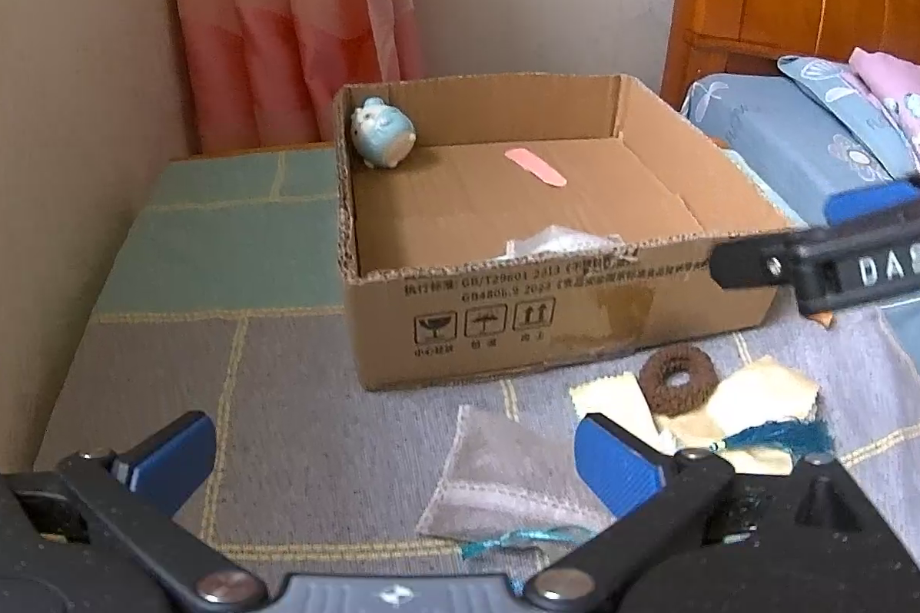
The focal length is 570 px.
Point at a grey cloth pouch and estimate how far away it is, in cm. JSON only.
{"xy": [499, 485], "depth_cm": 23.5}
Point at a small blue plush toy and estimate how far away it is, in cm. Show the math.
Location: (383, 134)
Opposite edges: (358, 155), (402, 111)
Apparent size = sqrt((402 - 358)^2 + (155 - 111)^2) = 62 px
Actual size ≈ 4.7 cm
Distance = focal length * actual size / apparent size = 570 * 4.7 / 62 = 43.2 cm
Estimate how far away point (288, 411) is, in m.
0.288
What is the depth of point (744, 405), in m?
0.260
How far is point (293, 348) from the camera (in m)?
0.321
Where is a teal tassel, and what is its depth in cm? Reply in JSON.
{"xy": [779, 443], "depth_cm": 23.8}
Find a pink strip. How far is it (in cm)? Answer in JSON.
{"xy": [535, 167], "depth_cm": 44.0}
